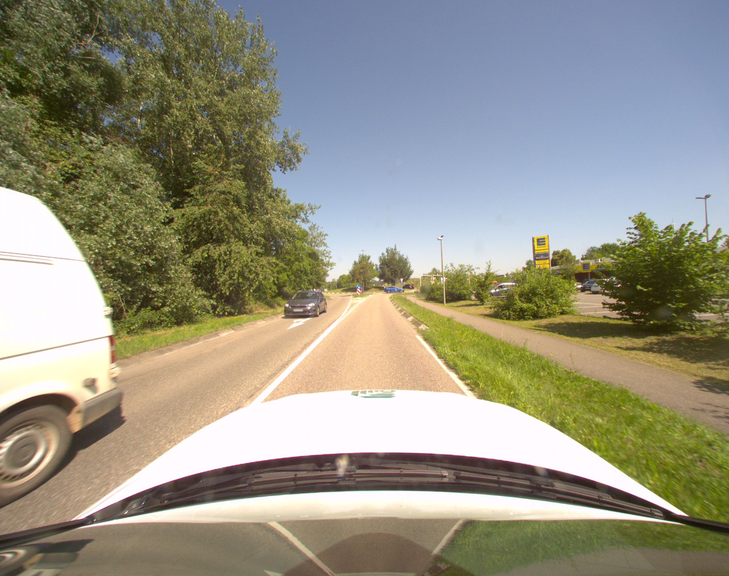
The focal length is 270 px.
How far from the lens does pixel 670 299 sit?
25.9ft

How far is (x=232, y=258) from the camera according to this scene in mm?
15382

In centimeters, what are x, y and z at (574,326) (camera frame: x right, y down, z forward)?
(779, 153, 1038)

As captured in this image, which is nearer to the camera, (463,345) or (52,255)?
(52,255)

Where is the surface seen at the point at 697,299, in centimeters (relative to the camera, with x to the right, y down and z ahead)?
(924, 35, 769)

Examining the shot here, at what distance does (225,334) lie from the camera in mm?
9323

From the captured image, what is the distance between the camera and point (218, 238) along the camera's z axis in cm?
1608

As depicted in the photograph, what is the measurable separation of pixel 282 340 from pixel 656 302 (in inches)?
431

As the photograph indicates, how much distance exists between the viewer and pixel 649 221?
25.0ft

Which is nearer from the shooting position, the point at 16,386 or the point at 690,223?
the point at 16,386

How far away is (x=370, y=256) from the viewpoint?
69.7 metres

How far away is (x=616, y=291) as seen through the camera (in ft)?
28.3

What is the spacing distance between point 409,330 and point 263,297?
20.2m

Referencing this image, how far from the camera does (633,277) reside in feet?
27.2

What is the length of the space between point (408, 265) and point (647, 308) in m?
65.1

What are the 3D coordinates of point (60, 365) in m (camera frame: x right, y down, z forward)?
(-2.61, 0.66, 2.30)

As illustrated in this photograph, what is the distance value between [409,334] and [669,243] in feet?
24.3

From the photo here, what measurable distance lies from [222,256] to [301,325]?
6.77 meters

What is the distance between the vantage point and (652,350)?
22.5ft

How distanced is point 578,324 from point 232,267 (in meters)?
16.4

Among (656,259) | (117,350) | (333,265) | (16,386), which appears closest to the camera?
(16,386)

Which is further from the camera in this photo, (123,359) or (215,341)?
(215,341)

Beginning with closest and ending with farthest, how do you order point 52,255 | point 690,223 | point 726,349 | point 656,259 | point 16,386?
point 16,386
point 52,255
point 726,349
point 690,223
point 656,259
